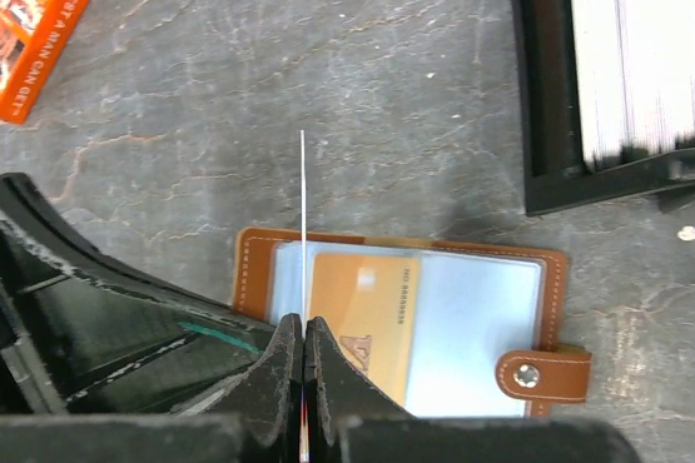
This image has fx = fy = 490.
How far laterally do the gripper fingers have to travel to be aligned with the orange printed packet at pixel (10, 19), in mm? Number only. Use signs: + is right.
-207
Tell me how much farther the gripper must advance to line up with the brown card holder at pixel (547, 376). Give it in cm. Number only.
1.3
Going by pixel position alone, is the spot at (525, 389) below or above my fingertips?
below
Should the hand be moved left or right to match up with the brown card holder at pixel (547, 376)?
right
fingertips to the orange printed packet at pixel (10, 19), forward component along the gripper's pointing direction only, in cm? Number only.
27.8
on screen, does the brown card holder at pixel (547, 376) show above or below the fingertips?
below
